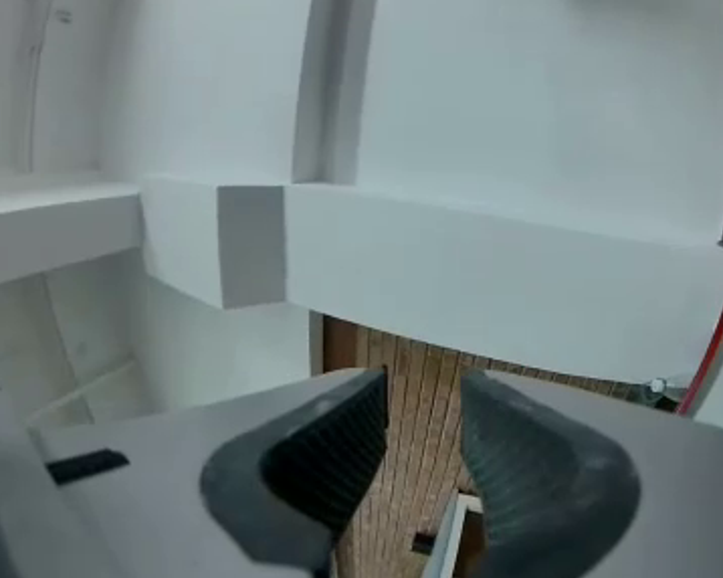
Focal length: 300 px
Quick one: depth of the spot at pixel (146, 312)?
It's 1.81 m away.
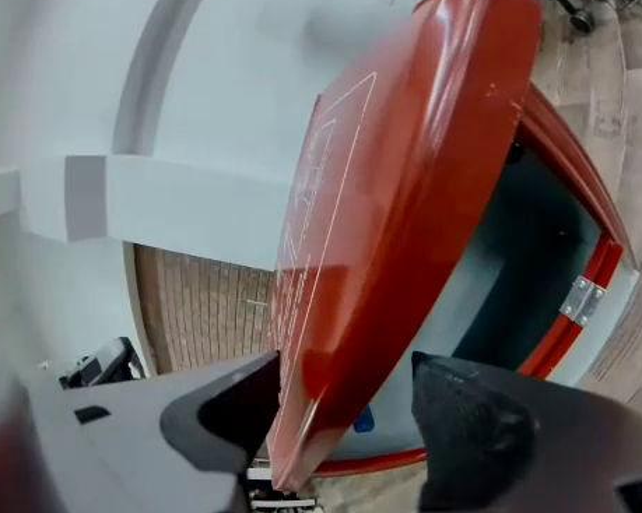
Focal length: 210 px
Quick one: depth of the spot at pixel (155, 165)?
It's 0.78 m away.
